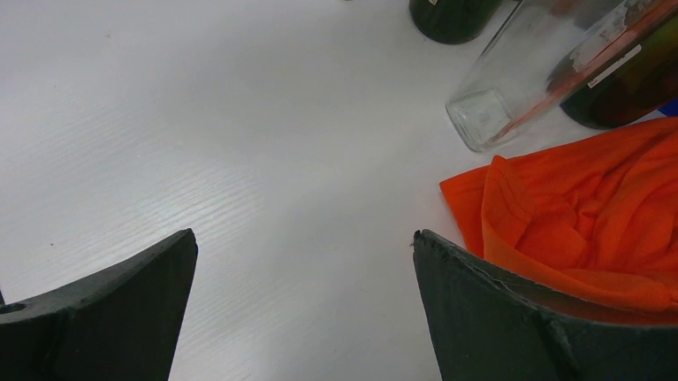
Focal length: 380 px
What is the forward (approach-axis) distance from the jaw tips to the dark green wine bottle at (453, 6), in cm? 22.0 centimetres or so.
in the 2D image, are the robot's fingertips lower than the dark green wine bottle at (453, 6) Yes.
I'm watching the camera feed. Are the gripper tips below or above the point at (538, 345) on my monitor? The gripper tips appear above the point at (538, 345) in the shot.
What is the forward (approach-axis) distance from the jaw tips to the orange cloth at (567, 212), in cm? 7.9 centimetres or so.
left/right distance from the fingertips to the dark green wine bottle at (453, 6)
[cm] 11.6 centimetres to the right to line up with the dark green wine bottle at (453, 6).
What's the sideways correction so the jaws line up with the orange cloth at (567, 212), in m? From here, 0.187 metres to the right.
